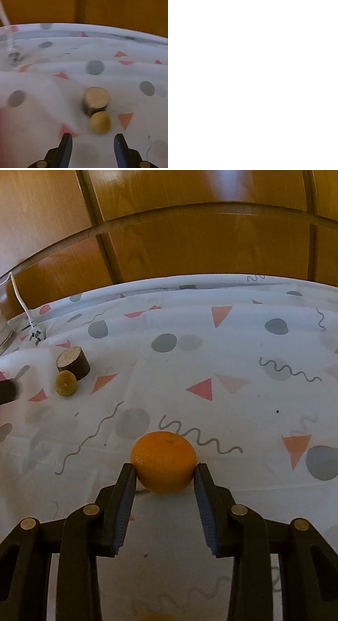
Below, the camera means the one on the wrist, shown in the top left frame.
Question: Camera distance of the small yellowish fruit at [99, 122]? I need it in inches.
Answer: 6.2 inches

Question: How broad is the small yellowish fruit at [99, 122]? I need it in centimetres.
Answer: 2.5 centimetres

